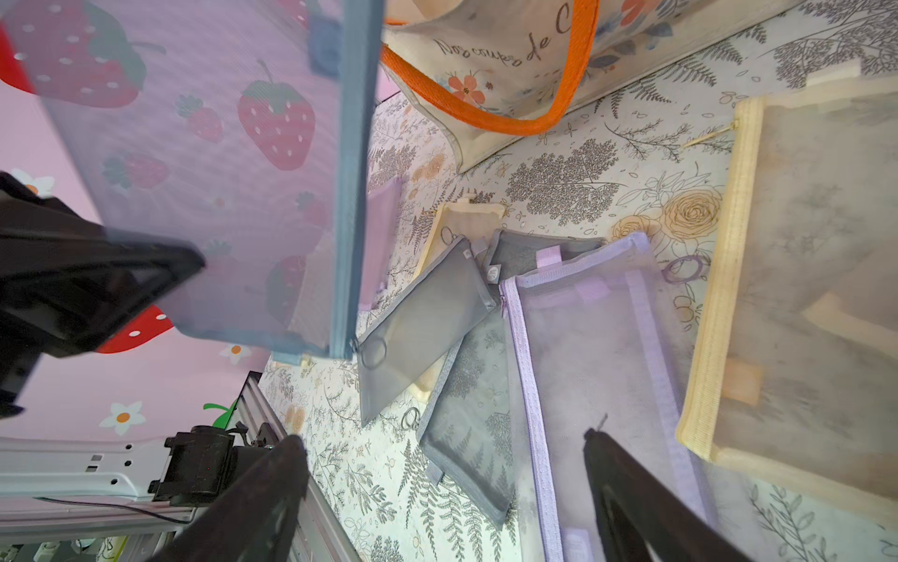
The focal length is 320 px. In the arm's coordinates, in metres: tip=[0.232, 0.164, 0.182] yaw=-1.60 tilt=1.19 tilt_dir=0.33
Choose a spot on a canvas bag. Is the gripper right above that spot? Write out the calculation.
Canvas bag: at (481, 65)
Where the gripper would land: (623, 482)
Error right in the picture ≈ 0.006 m, ignoring height (the point only appears left of the landing spot because of the viewpoint)
Error up in the picture ≈ 0.286 m
Picture right, in the arm's axes = (cos(yaw), sin(yaw)) = (cos(-1.60), sin(-1.60)) = (-0.029, -1.000)
Picture up, in the arm's axes = (-sin(yaw), cos(yaw)) = (1.000, -0.029)
Move = error right × picture right + error up × picture up = 0.006 × (-0.029, -1.000) + 0.286 × (1.000, -0.029) = (0.286, -0.014) m
Goal = tip + move = (0.232, 0.164) + (0.286, -0.014) = (0.518, 0.150) m
Length of the move = √(0.286² + (-0.014)²) = 0.286 m
Lined up (within 0.02 m)? 0.286 ≥ 0.02, so no
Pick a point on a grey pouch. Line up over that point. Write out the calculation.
Grey pouch: at (444, 303)
Where the gripper would land: (623, 482)
Error right in the picture ≈ -0.152 m
Error up in the picture ≈ 0.178 m
Picture right, in the arm's axes = (cos(yaw), sin(yaw)) = (cos(-1.60), sin(-1.60)) = (-0.029, -1.000)
Picture up, in the arm's axes = (-sin(yaw), cos(yaw)) = (1.000, -0.029)
Move = error right × picture right + error up × picture up = -0.152 × (-0.029, -1.000) + 0.178 × (1.000, -0.029) = (0.182, 0.147) m
Goal = tip + move = (0.232, 0.164) + (0.182, 0.147) = (0.414, 0.311) m
Length of the move = √(0.182² + 0.147²) = 0.234 m
Lined up before the move (within 0.02 m)? 0.234 ≥ 0.02, so no
